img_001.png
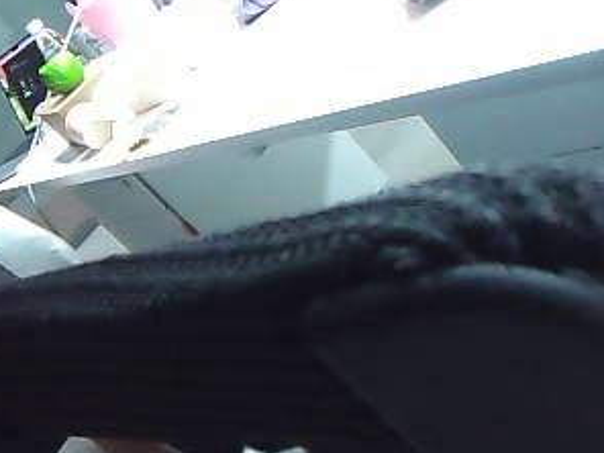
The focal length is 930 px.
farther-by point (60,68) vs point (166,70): 24.6 centimeters
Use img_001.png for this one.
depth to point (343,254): 10.3 centimeters
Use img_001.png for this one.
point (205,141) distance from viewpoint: 117.7 centimeters
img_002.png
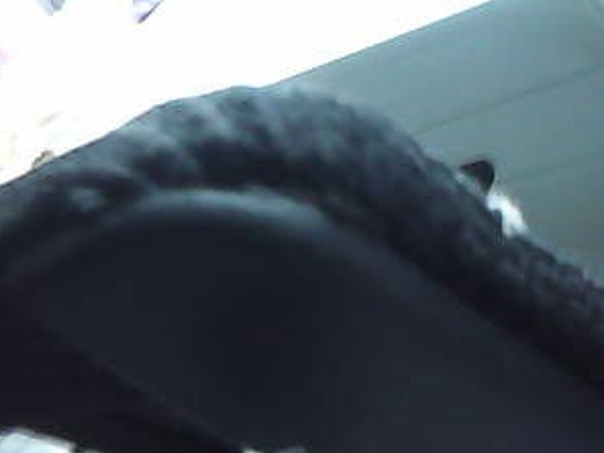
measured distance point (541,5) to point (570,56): 42.3 centimeters
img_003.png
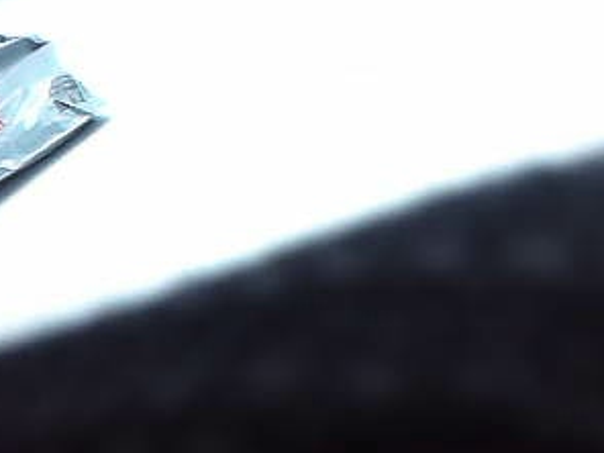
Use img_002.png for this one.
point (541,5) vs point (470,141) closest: point (541,5)
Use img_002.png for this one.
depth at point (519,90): 105.2 centimeters
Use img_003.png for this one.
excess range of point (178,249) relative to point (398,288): 11.4 centimeters
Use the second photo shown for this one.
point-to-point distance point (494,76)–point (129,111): 45.8 centimeters
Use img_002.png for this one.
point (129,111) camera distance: 117.2 centimeters
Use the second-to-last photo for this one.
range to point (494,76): 104.8 centimeters
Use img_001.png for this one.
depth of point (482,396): 10.3 centimeters
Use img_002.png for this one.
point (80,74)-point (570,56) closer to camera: point (570,56)
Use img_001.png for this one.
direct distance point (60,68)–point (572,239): 185.3 centimeters
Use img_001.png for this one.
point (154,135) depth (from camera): 140.7 centimeters
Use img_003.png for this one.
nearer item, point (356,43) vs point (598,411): point (598,411)
